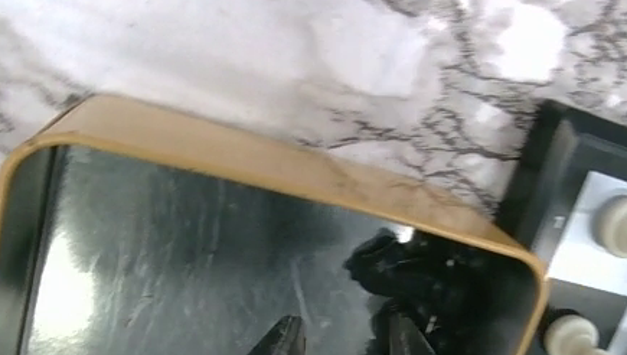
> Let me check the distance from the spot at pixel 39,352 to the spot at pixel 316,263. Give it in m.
That's roughly 0.079 m.
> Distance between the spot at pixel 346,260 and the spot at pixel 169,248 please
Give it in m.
They're about 0.049 m apart.
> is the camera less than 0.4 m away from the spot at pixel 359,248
yes
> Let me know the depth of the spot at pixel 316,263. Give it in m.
0.178 m.
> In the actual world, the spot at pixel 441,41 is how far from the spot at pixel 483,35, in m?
Around 0.012 m.
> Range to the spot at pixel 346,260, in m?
About 0.179 m.
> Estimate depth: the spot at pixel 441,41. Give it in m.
Roughly 0.170 m from the viewpoint.
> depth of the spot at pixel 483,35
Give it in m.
Roughly 0.172 m.
